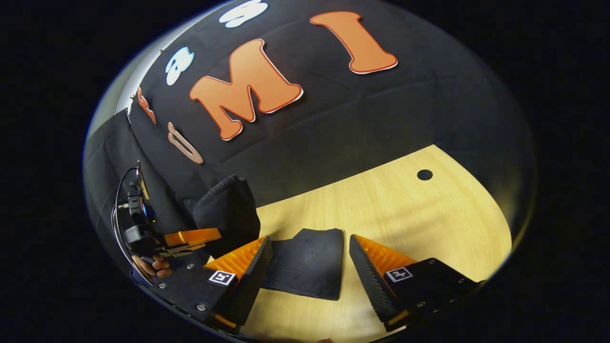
The range from the camera to the folded jeans @ [307, 262] is 0.314 metres.
Judging by eye, the point at [235, 170] is 0.619 metres from the camera.
Depth comparison of the point at [179, 180] and the point at [367, 98]: the farther is the point at [179, 180].
From the viewpoint, the point at [321, 218] is farther than the point at [335, 252] by approximately 0.160 metres.
Of the point at [320, 116] and the point at [378, 262], the one sitting further away is the point at [320, 116].
